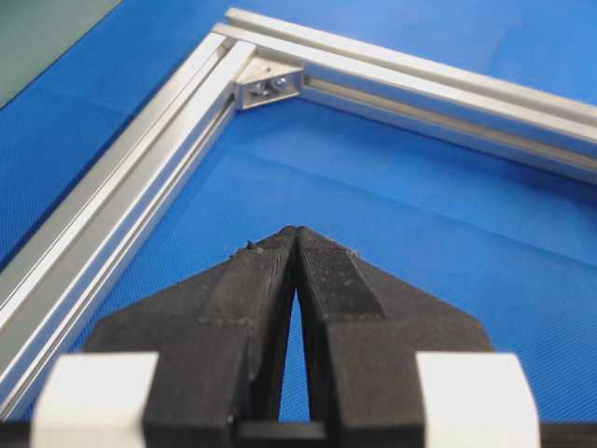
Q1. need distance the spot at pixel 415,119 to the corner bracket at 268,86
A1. 81 mm

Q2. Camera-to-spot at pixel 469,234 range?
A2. 278 mm

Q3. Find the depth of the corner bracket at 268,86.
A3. 322 mm

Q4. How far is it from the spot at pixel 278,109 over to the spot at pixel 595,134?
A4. 161 mm

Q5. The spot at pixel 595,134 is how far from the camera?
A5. 282 mm

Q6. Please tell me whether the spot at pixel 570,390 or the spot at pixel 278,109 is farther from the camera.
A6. The spot at pixel 278,109

